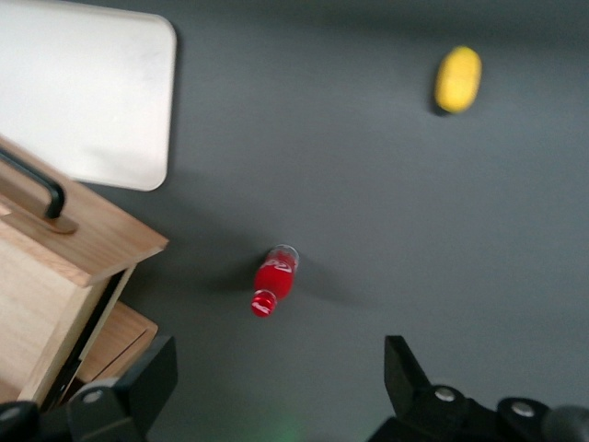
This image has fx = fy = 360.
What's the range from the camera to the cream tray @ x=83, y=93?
58 cm

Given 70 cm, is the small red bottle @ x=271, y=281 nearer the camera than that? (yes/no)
yes

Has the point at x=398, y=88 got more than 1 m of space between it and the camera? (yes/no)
no

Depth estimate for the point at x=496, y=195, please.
57 cm

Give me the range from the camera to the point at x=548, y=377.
62 cm

